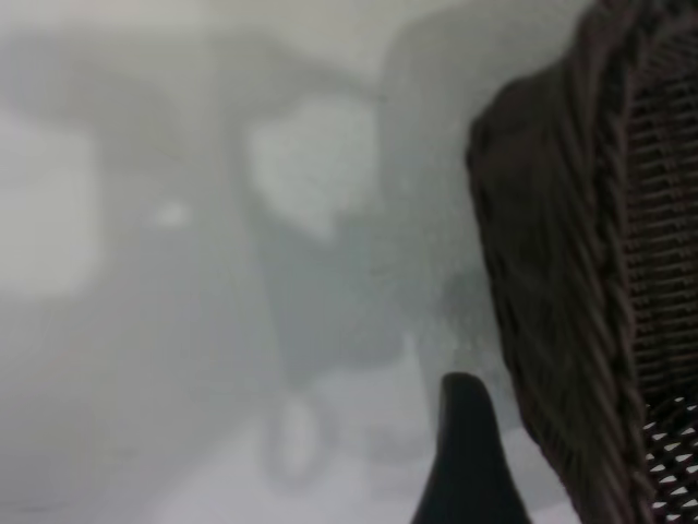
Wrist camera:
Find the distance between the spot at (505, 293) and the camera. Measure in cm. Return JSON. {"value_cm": 24.9}
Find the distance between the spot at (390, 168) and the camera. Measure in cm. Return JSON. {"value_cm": 24.5}
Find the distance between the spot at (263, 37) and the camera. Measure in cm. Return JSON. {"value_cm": 22.5}
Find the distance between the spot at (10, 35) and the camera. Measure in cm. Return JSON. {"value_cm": 20.2}
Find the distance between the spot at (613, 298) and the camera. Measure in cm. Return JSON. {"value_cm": 16.5}
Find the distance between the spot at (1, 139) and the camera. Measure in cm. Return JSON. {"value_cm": 20.5}
